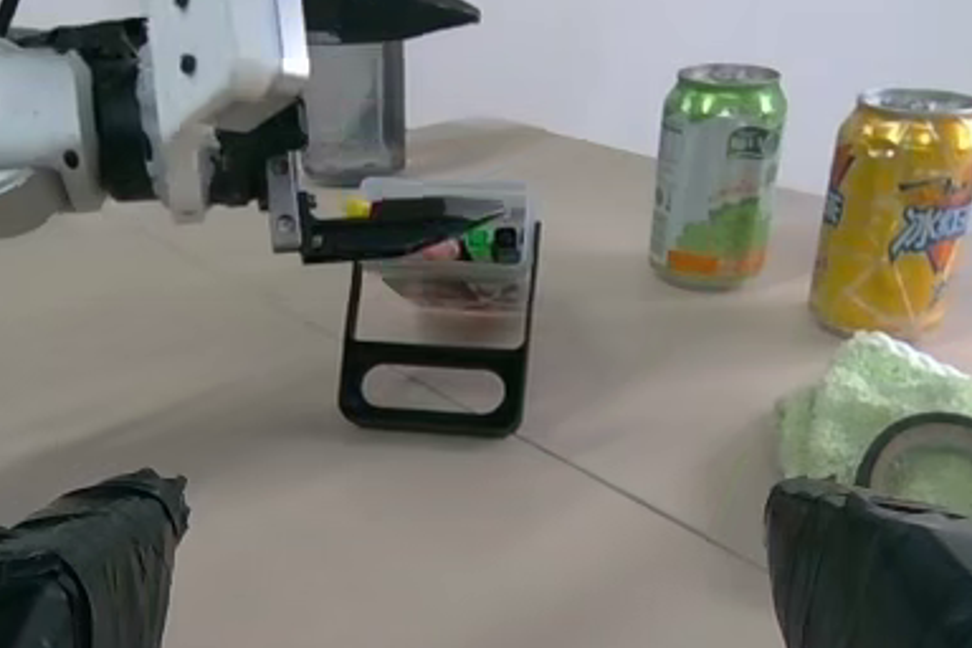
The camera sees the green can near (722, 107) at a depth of 0.490 m.
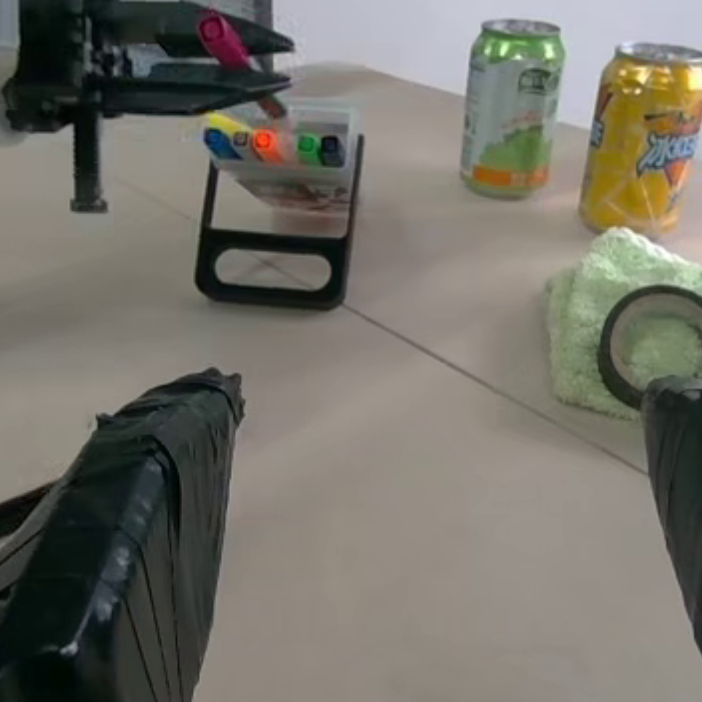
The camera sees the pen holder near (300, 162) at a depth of 0.372 m.
